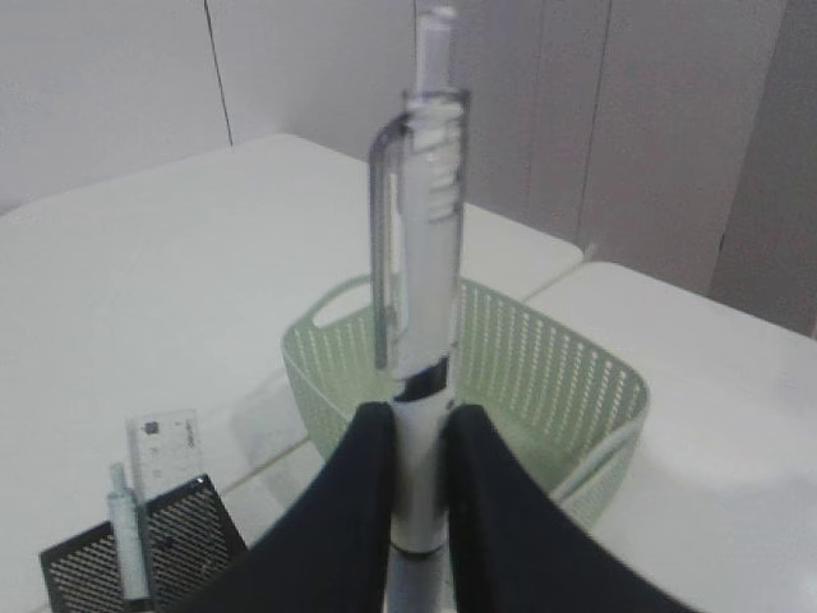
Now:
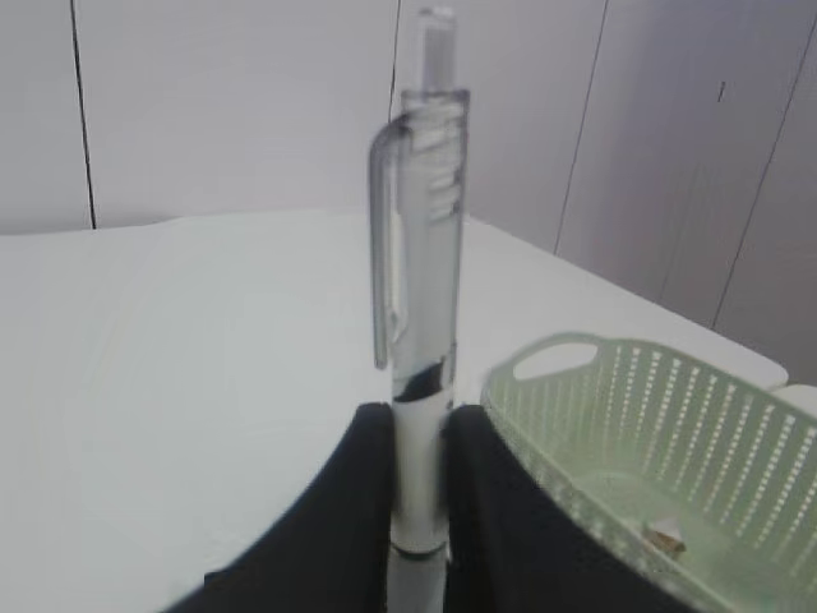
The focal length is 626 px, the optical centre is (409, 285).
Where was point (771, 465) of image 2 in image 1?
[521, 350]
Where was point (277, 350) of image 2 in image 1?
[134, 326]
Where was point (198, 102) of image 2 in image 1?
[11, 87]
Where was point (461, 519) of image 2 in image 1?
on the gripper
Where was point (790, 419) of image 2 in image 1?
[526, 314]
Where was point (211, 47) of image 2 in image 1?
[9, 30]
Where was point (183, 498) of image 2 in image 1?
[59, 478]
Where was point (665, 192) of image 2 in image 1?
[513, 82]
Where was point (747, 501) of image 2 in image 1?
[511, 379]
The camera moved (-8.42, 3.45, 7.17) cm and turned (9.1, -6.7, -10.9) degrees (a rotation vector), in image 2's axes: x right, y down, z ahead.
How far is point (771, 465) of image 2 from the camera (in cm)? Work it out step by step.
In image 1: (521, 350)
Lens distortion: small
With the camera's turn undone = (521, 350) rotated by (-9.1, 6.7, 10.9) degrees = (578, 485)
Parallax in x = 578 - 771 = -193 px
Pixels from centre = 578 - 409 = 169 px
Depth = (focal length · move right - pixels from centre · move ahead) / parallax = (626 · (-8.42) - 169 · 7.17) / (-193) = (-5270.92 - 1211.73) / (-193) = -6482.65 / (-193) = 33.6 cm
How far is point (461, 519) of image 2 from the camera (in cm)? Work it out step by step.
In image 1: it moves with the camera, so can't triangulate
Depth by eye ≈ 10.0 cm
